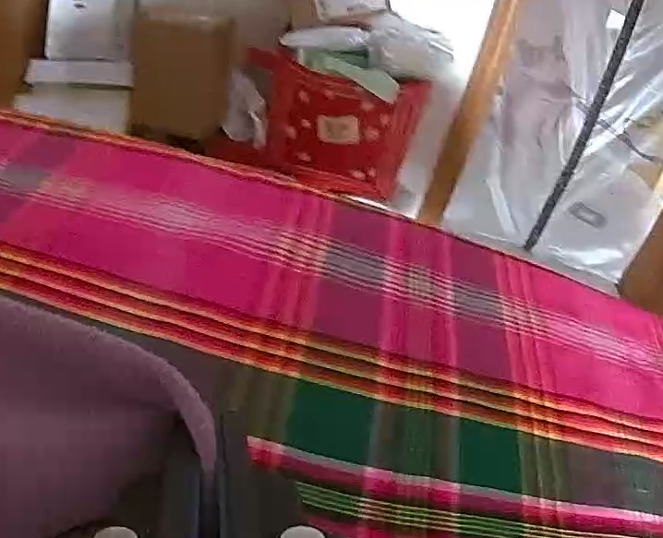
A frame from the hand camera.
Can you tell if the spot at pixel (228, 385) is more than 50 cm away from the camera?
nope
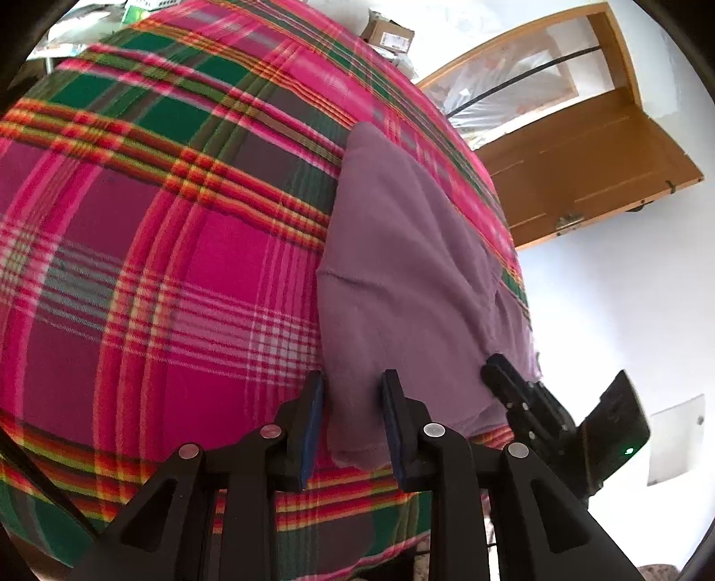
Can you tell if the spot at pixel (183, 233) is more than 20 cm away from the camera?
nope
